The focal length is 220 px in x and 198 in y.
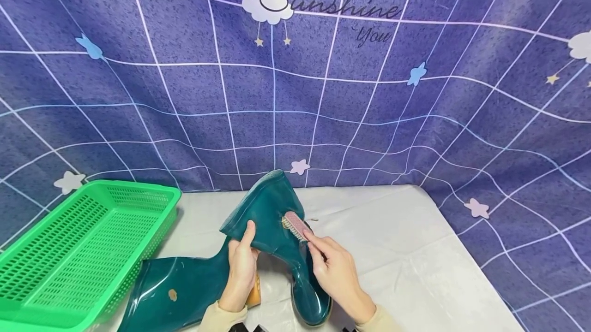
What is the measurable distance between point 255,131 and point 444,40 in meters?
0.44

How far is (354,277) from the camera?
0.40 metres

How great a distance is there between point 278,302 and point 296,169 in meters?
0.38

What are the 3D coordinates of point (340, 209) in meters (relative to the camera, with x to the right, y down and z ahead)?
(0.124, 0.152, 0.687)

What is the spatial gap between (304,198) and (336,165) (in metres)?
0.16

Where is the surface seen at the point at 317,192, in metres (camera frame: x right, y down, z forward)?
(0.053, 0.099, 0.731)

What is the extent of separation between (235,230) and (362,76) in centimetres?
40.4

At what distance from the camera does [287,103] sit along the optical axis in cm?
50.3

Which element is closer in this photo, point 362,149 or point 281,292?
point 281,292

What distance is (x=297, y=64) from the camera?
407 mm

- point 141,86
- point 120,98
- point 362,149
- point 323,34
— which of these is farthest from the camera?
point 362,149

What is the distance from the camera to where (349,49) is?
387 millimetres

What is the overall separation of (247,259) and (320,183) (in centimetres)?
41.2

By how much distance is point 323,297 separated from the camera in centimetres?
44.3

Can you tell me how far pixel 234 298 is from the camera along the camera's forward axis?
1.157 ft

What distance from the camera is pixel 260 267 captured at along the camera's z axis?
1.816 feet

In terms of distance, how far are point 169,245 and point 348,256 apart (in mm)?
466

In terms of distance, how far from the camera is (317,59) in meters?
0.40

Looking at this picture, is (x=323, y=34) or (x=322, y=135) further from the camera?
(x=322, y=135)

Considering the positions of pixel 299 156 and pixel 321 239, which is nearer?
pixel 321 239

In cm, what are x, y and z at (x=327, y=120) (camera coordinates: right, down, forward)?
(6.5, -12.4, 54.8)

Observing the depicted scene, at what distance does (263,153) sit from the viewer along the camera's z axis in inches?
23.54

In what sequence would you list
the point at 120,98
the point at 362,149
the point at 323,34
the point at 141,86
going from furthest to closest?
the point at 362,149 > the point at 120,98 > the point at 141,86 > the point at 323,34
